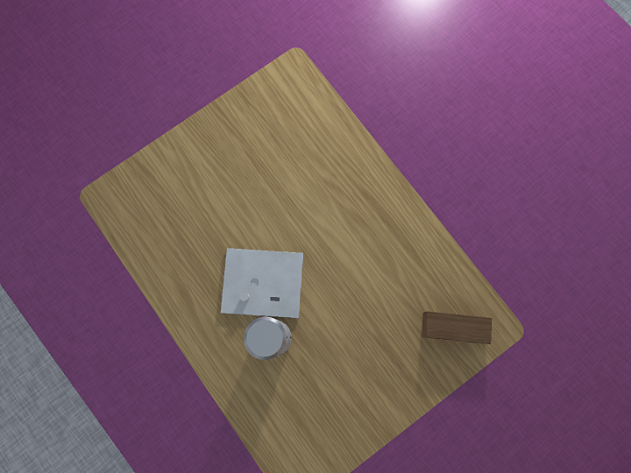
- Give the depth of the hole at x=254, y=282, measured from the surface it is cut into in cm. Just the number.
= 0.3
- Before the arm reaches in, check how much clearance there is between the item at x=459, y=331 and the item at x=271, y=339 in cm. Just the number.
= 19.2
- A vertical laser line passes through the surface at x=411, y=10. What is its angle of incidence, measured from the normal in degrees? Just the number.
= 0
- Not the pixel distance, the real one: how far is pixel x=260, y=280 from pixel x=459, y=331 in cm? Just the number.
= 29.8
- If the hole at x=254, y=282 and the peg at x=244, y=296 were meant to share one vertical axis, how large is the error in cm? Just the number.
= 2.6
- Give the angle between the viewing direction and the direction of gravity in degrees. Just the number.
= 11
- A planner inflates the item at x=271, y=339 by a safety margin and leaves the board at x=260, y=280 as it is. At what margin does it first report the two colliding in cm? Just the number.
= 0.5
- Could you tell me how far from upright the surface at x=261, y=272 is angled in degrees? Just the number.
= 90
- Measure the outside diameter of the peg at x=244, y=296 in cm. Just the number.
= 1.3
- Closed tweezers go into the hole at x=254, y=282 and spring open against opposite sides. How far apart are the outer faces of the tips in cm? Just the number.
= 1.3
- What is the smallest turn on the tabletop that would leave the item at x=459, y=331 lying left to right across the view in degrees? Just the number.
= 6
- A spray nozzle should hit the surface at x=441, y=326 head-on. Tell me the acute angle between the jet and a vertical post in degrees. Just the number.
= 0
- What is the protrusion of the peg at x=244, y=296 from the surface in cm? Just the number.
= 1.5
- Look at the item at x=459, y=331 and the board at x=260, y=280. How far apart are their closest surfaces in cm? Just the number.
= 18.4
